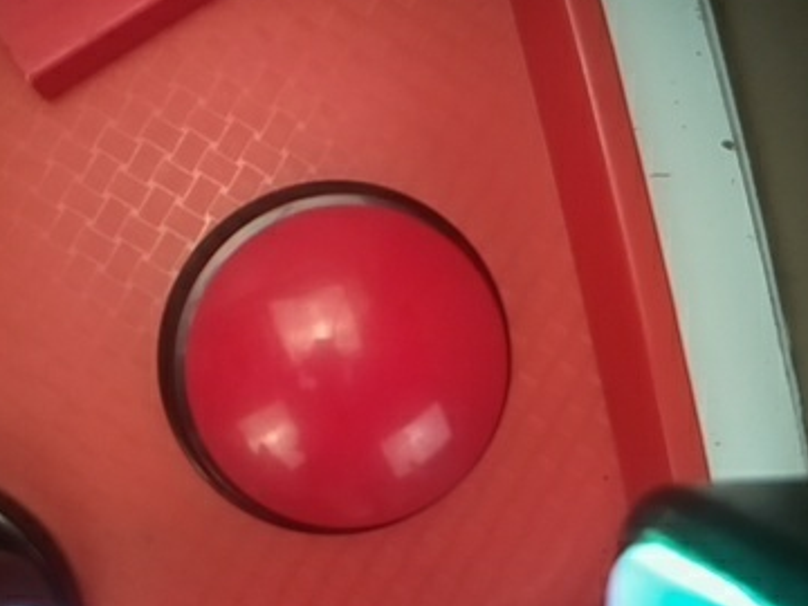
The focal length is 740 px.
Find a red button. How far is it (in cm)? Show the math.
Pixel: (342, 335)
Edges: (222, 482), (459, 245)
Span in pixels = √((459 - 222)² + (482 - 245)²) = 335 px
Actual span ≈ 7.3 cm
Depth = focal length · actual span / span in pixels = 740 · 7.3 / 335 = 16.1 cm
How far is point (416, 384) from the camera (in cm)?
15.8
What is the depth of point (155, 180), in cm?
18.7
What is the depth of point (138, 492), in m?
0.190
